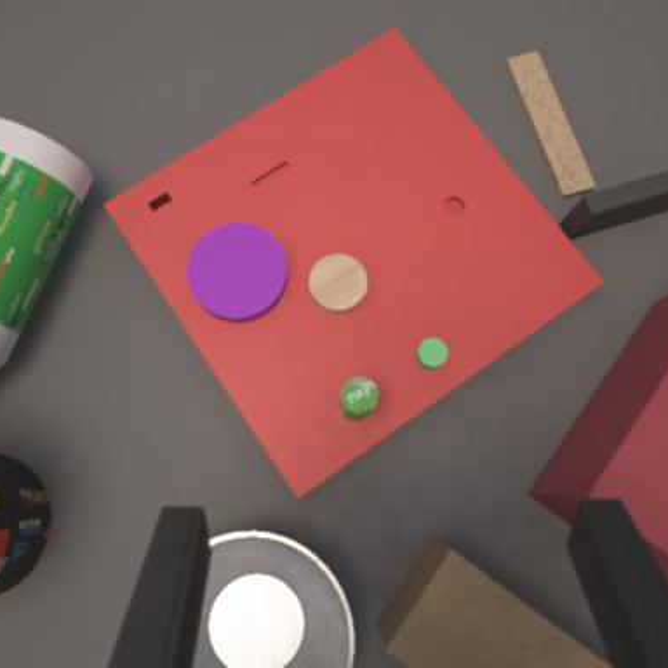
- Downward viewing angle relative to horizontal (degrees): 77
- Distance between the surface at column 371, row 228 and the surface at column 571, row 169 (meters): 0.113
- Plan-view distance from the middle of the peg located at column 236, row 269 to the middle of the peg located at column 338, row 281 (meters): 0.049
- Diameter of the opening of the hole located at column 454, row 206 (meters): 0.011
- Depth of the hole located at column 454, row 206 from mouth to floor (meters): 0.004
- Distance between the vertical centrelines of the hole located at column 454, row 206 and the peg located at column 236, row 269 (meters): 0.114
